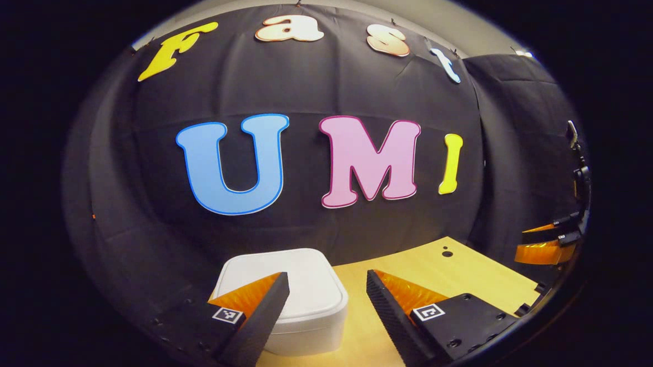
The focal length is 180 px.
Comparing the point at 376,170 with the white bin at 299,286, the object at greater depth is the point at 376,170.
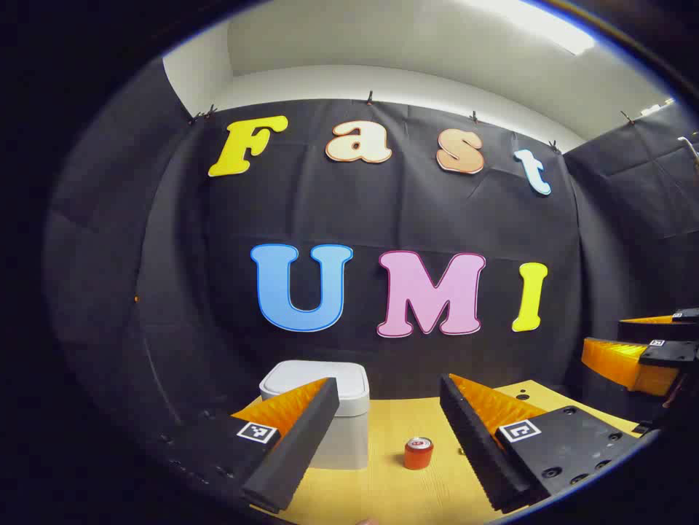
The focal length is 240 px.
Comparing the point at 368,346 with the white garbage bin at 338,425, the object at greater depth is the point at 368,346.
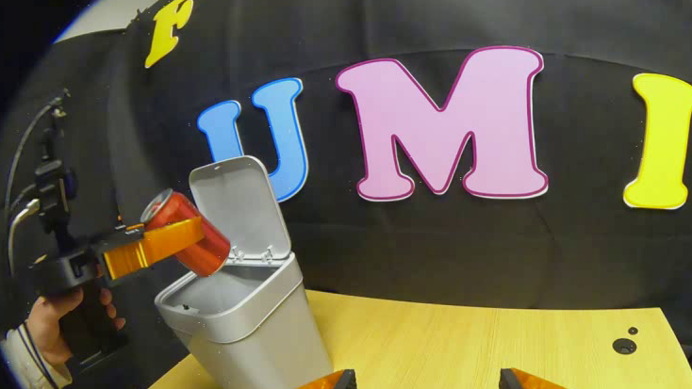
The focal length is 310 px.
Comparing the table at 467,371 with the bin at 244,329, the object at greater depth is the table.
